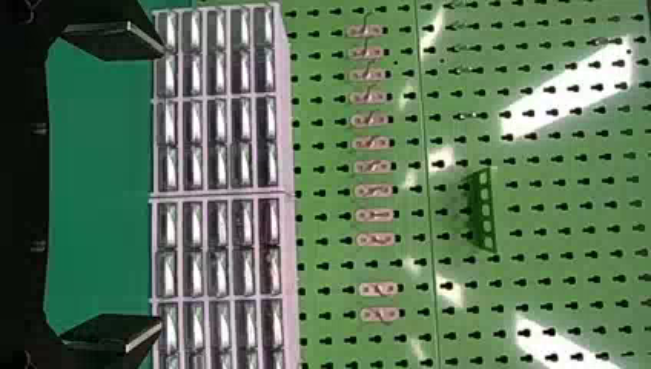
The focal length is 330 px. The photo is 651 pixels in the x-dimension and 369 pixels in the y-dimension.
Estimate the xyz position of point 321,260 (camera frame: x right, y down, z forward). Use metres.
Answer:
(-0.011, 0.149, 0.680)

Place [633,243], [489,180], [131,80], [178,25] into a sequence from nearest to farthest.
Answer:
[131,80], [178,25], [489,180], [633,243]

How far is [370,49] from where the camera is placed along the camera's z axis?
28.13 inches

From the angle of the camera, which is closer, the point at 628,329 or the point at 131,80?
the point at 131,80

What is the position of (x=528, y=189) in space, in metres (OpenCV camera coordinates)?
(0.416, 0.005, 0.679)

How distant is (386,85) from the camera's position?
70.7cm

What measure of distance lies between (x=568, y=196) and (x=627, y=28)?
386 mm

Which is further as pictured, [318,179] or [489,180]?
[318,179]

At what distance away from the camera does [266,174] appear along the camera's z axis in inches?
21.62

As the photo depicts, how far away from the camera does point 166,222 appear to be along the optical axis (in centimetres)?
53.7

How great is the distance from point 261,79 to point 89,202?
12.33 inches

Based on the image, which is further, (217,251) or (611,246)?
(611,246)

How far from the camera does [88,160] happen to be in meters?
0.409

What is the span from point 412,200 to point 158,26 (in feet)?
1.866

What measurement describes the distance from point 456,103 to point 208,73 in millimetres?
496

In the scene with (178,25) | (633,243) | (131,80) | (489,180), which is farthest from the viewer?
(633,243)

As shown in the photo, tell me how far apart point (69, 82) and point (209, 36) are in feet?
0.819

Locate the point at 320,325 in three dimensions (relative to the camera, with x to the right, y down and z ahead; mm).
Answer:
(-14, 278, 669)

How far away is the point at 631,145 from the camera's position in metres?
0.681

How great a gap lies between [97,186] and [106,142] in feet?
0.209

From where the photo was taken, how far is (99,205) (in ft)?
1.392

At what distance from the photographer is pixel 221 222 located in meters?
0.533

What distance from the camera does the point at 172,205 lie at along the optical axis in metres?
0.541
